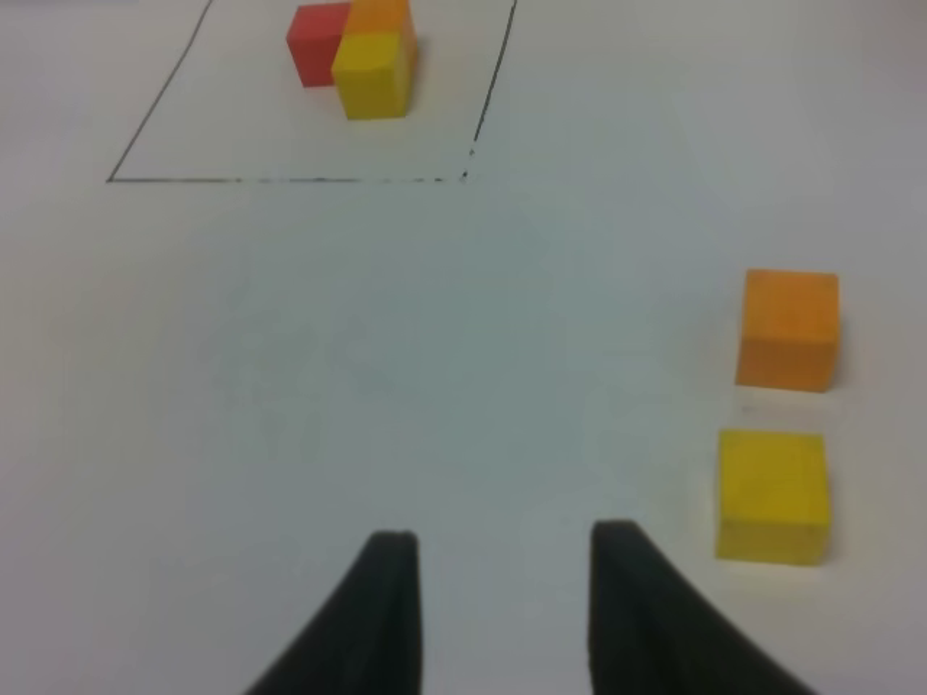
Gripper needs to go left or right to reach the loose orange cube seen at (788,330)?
For the loose orange cube seen at (788,330), it's right.
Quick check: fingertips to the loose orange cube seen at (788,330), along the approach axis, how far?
26.5 cm along the approach axis.
